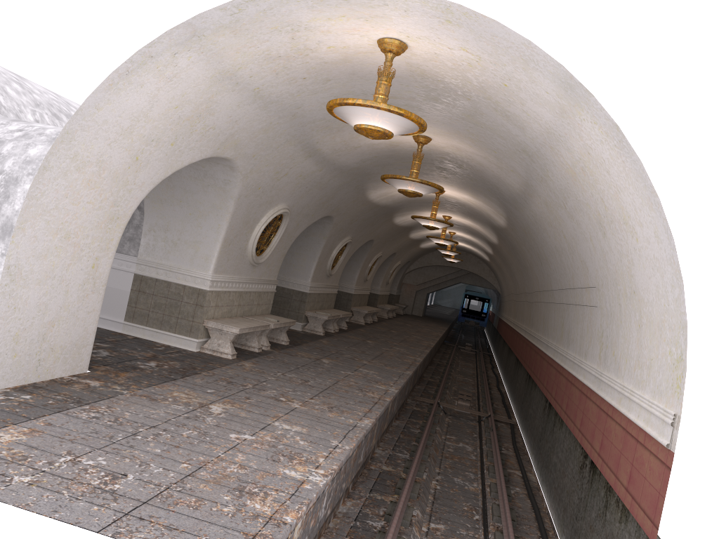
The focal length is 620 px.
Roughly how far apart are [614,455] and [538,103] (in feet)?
11.1

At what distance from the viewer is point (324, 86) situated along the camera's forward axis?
7.40 m

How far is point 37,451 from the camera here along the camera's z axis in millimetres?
4473

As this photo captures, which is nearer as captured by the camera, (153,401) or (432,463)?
(153,401)

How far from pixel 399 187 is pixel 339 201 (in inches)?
160

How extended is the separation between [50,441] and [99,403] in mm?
1244

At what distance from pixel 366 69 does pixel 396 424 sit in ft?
24.5

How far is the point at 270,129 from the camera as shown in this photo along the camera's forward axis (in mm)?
8191

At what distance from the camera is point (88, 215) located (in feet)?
20.8

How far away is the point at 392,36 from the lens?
593 cm

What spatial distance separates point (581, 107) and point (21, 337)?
5.40 m

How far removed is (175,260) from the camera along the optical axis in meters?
9.83

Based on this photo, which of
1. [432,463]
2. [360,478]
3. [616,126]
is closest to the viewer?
[616,126]

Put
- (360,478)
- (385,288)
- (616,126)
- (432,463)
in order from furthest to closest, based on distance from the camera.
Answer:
(385,288) → (432,463) → (360,478) → (616,126)

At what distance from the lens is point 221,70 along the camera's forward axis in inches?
246

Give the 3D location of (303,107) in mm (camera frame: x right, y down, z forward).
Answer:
(-709, -2064, 7907)

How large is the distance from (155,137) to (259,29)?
1692 mm

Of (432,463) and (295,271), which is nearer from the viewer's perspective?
(432,463)

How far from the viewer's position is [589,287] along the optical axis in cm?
781

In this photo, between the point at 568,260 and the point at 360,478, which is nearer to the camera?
the point at 360,478

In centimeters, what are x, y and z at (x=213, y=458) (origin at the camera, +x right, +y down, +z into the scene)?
(-120, 155, 511)

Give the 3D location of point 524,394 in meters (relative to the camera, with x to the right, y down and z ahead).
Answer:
(4.01, 3.03, 15.12)

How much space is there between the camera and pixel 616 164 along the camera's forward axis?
16.6 feet
